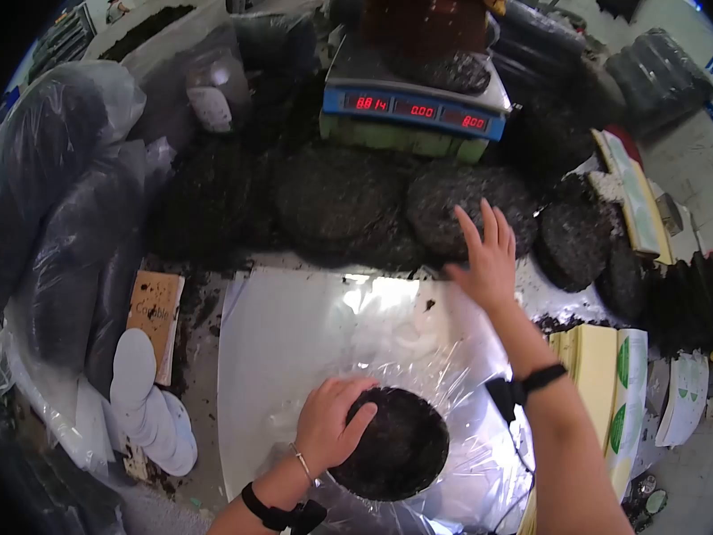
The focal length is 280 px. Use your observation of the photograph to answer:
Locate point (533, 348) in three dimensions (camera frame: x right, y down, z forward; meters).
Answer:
(0.227, 0.103, 0.290)

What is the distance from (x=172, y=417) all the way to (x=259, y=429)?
0.560ft

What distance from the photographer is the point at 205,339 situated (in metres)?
0.427

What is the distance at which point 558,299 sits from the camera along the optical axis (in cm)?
46.6

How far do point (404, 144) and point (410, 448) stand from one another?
0.575 metres

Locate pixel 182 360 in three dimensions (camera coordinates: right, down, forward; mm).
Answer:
(-322, 164, 410)

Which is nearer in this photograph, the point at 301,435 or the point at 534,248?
the point at 301,435

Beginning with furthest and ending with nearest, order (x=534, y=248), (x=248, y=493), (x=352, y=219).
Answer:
(x=534, y=248) → (x=352, y=219) → (x=248, y=493)

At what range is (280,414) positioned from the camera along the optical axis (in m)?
0.375

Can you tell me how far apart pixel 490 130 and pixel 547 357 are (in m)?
0.405

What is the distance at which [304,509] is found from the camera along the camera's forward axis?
0.867ft

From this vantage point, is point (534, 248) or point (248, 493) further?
point (534, 248)

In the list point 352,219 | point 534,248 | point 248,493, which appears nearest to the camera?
point 248,493

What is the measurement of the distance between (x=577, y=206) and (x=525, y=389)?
52.9 centimetres

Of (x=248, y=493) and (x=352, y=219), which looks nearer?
(x=248, y=493)

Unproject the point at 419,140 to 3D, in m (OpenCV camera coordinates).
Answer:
(0.126, -0.267, 0.524)

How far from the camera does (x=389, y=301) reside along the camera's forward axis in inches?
17.55

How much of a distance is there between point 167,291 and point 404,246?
446 millimetres

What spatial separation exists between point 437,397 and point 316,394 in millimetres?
167

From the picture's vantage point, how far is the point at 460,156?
0.535 metres

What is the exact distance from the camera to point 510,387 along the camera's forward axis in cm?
28.3

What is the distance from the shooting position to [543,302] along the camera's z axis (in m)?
0.464

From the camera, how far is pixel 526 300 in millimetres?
466
